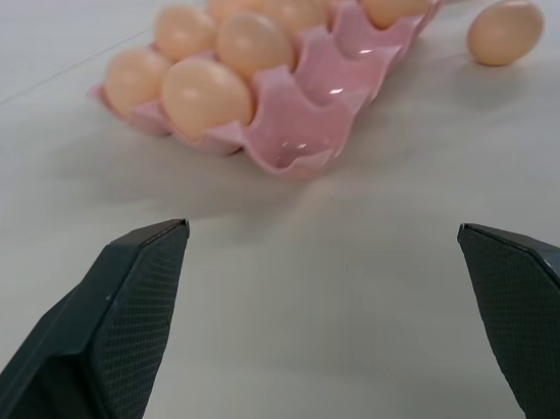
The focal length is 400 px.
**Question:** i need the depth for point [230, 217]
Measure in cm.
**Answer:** 15.8 cm

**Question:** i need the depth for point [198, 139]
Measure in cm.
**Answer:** 15.8 cm

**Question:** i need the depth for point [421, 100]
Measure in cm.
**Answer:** 20.5 cm

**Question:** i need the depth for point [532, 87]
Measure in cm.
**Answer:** 20.7 cm

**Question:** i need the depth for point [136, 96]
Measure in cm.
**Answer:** 16.6 cm

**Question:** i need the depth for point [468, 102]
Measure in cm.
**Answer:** 20.0 cm

